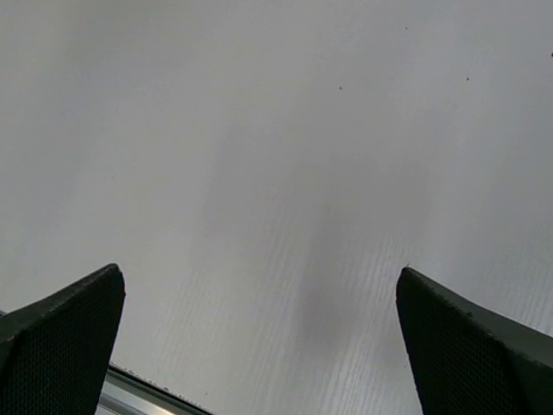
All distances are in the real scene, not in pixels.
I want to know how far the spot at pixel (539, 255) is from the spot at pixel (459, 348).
20.4cm
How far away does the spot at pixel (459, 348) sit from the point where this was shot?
9.6cm
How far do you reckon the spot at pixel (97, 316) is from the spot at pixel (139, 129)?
26.7cm
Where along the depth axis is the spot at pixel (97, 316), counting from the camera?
12.6cm
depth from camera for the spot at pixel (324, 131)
31.9cm
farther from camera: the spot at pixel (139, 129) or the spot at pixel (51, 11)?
The spot at pixel (51, 11)
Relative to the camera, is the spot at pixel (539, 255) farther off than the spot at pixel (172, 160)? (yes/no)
No
